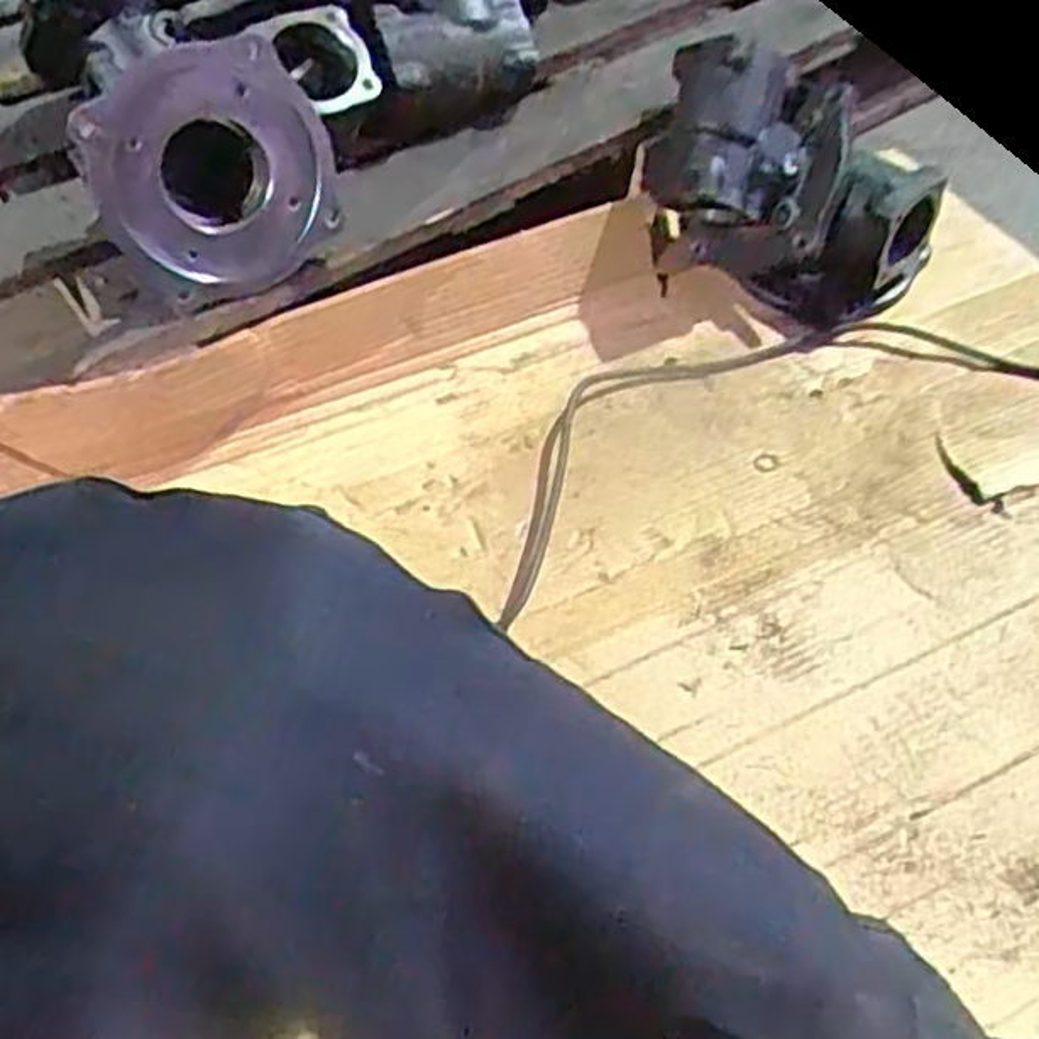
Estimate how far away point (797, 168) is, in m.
0.78
